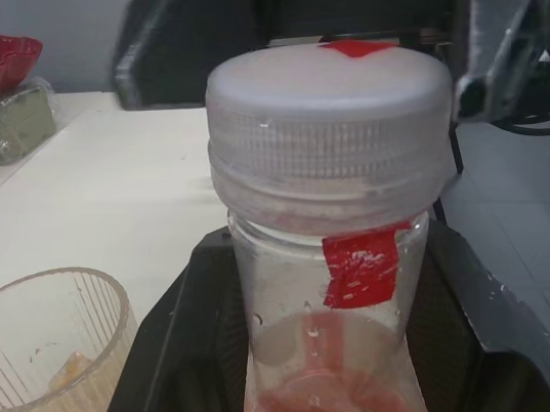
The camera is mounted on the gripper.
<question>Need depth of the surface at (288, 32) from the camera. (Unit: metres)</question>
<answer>0.105 metres</answer>
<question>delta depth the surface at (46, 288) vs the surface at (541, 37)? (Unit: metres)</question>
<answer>0.117 metres</answer>
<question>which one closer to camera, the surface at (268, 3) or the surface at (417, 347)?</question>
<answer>the surface at (417, 347)</answer>
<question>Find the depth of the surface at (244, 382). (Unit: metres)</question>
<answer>0.070 metres</answer>
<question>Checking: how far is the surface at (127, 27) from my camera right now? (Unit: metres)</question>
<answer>0.063 metres</answer>
